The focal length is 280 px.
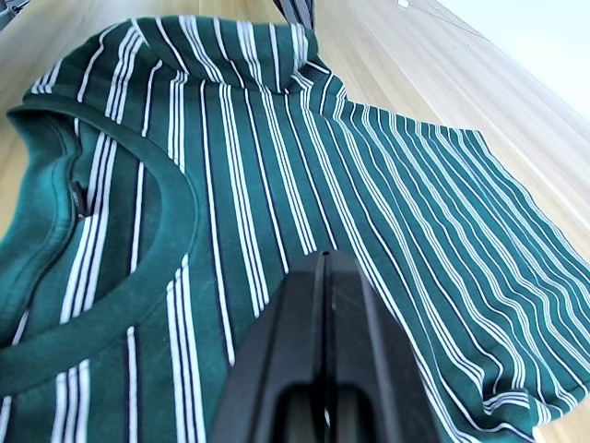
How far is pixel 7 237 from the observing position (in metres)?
0.129

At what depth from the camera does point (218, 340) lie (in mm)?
136

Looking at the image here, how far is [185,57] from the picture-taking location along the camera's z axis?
0.767 feet

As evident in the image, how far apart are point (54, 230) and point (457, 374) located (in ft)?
0.769

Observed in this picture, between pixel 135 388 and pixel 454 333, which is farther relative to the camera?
pixel 454 333

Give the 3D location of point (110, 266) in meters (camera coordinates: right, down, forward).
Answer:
(-0.094, 0.014, 0.140)

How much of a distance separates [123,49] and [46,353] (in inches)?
8.60

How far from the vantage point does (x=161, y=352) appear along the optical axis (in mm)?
126

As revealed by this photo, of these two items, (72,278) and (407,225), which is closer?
(72,278)

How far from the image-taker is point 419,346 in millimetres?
170

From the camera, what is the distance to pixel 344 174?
0.799 ft

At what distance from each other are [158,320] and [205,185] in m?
0.090

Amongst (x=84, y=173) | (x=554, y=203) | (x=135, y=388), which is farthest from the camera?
(x=554, y=203)

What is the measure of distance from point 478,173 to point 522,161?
0.122 metres

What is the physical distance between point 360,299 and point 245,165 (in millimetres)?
165

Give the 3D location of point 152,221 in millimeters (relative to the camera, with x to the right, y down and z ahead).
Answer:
(-84, -9, 159)

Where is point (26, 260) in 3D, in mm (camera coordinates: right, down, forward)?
(-126, 11, 127)

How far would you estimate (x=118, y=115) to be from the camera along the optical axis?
0.637 feet

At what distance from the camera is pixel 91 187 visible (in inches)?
6.18

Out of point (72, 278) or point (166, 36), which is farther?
point (166, 36)

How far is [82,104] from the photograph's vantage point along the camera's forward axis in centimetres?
18.6

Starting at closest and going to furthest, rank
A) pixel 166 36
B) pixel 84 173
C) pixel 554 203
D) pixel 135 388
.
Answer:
1. pixel 135 388
2. pixel 84 173
3. pixel 166 36
4. pixel 554 203

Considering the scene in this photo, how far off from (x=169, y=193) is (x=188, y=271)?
0.180 ft
